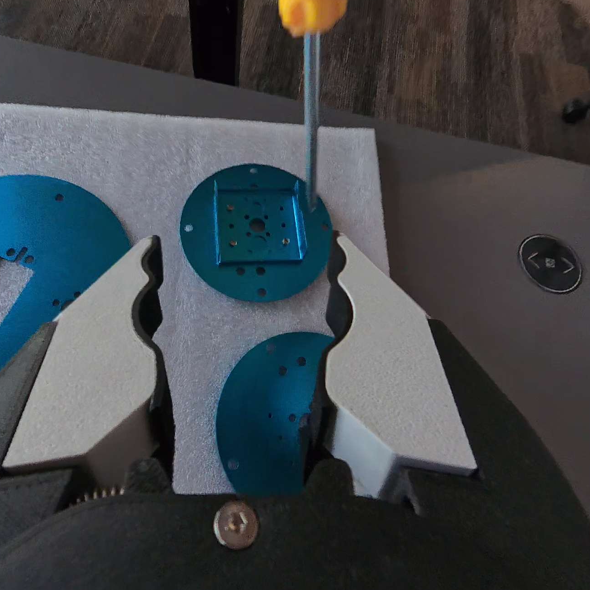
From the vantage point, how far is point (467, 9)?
1407 millimetres

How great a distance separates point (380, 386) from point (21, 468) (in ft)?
0.218

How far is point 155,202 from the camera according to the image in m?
0.185

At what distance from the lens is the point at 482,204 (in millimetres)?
227

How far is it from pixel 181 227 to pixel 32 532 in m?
0.150

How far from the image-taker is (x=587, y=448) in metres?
0.194

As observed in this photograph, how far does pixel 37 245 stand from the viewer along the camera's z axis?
0.540 feet

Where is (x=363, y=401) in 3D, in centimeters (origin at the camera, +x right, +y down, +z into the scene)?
(1.3, 2.0, 7.5)

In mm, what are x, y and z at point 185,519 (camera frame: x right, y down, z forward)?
(-16, 31, 51)

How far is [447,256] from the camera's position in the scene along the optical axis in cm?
21.2

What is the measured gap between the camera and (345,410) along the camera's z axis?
7.3cm

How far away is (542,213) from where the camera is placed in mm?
232

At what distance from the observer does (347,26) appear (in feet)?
4.170

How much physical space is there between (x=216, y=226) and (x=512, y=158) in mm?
190

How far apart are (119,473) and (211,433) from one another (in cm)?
9.6

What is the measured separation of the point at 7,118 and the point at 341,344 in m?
0.228

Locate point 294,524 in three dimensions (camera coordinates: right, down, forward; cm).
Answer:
(-0.1, 3.1, 5.3)
